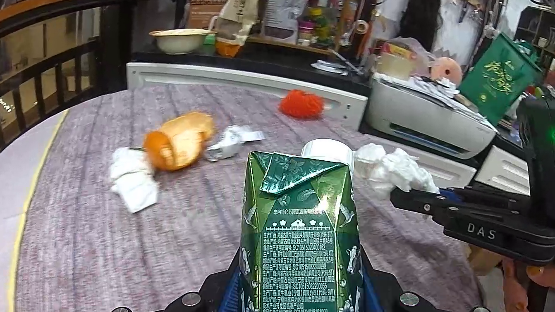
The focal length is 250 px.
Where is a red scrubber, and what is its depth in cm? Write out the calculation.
Pixel: (302, 103)
Endpoints: (281, 100), (323, 110)
Size in pixels = √((323 - 281)² + (110 - 100)²) = 43 px
Actual size ≈ 7.8 cm
Distance = focal length · actual size / size in pixels = 250 · 7.8 / 43 = 45.3 cm
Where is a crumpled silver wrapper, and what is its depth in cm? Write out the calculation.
Pixel: (232, 142)
Endpoints: (225, 129), (238, 152)
Size in pixels = √((238 - 225)² + (152 - 129)²) = 26 px
Actual size ≈ 3.4 cm
Distance = focal length · actual size / size in pixels = 250 · 3.4 / 26 = 32.7 cm
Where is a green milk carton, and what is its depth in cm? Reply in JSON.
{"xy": [299, 281], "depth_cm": 8.6}
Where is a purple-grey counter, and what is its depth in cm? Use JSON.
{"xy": [94, 260], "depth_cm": 16.2}
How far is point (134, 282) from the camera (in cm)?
16.2
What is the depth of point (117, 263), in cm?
16.8
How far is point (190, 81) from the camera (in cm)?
66.1
